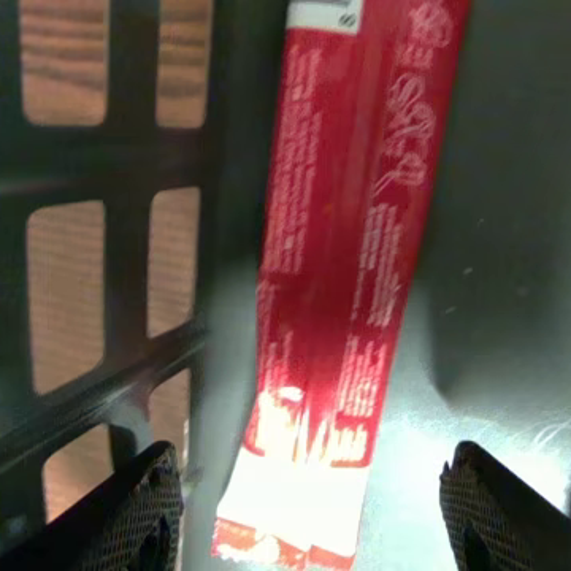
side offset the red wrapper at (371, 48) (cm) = right 1.2
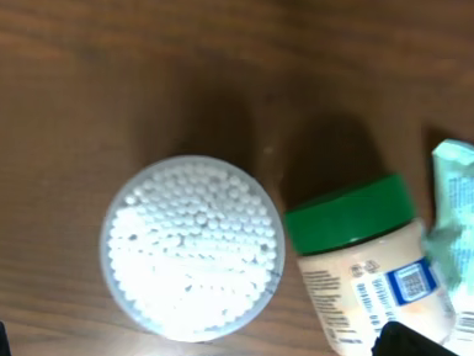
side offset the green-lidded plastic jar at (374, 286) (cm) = right 8.8
